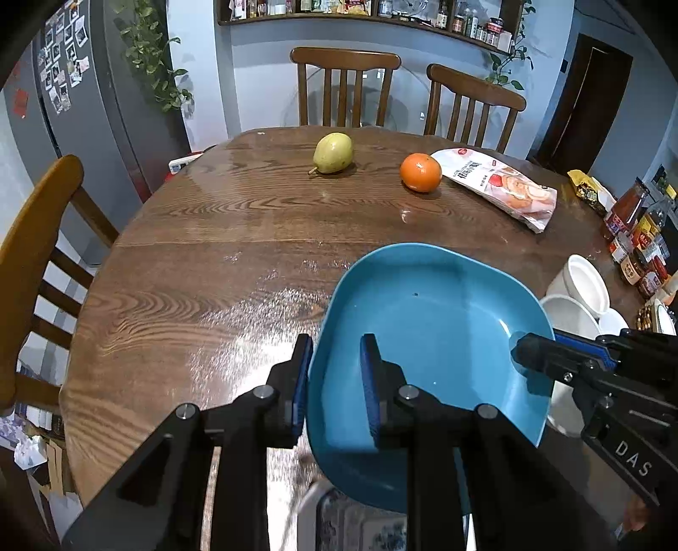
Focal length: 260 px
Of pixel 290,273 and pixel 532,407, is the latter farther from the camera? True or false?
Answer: false
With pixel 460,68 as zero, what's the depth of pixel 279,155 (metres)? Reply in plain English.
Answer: That's about -0.477 m.
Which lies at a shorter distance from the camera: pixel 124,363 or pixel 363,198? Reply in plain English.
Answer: Going with pixel 124,363.
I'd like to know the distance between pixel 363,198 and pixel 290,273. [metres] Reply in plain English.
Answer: The distance is about 0.152 m.
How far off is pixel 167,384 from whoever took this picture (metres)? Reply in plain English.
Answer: I'd estimate 0.183 m.
